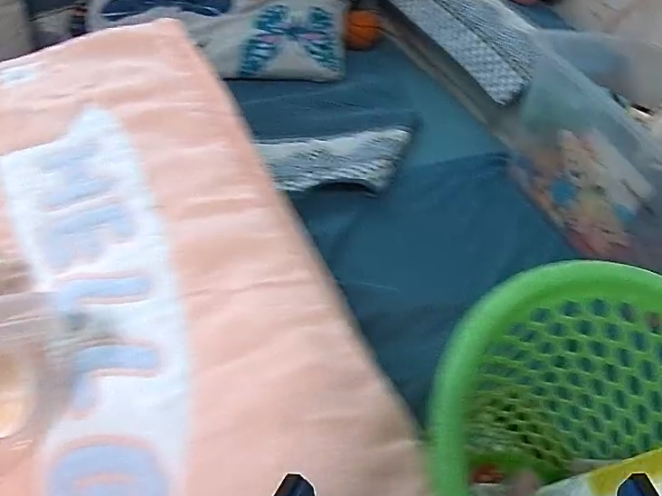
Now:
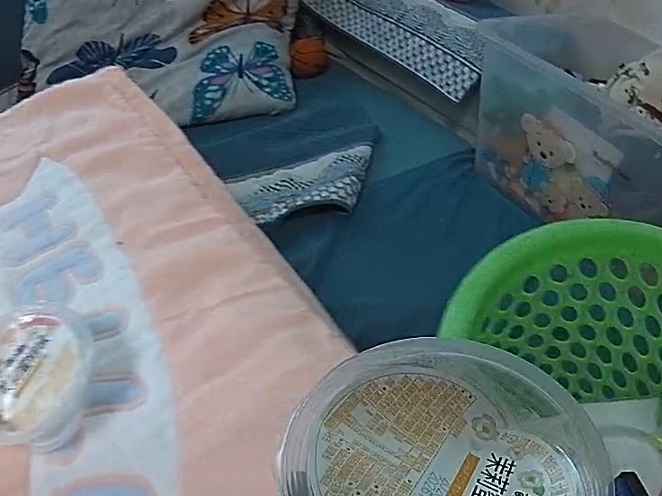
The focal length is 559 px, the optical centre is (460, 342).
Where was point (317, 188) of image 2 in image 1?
[349, 165]
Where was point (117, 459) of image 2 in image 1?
[128, 423]
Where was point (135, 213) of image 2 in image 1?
[174, 179]
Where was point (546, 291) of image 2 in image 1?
[555, 323]
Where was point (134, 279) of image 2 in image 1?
[165, 247]
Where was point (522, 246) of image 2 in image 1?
[540, 280]
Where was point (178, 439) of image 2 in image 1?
[189, 414]
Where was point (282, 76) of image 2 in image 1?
[333, 45]
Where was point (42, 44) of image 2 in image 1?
out of view
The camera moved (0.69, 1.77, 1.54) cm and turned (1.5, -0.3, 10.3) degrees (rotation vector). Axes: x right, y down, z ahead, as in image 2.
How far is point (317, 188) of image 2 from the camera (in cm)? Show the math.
Same point in image 1: (349, 165)
Lens distortion: too large to triangulate
Depth by eye ≈ 76.4 cm
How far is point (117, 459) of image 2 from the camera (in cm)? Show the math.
Same point in image 1: (128, 423)
Lens distortion: too large to triangulate
Depth by eye ≈ 19.5 cm
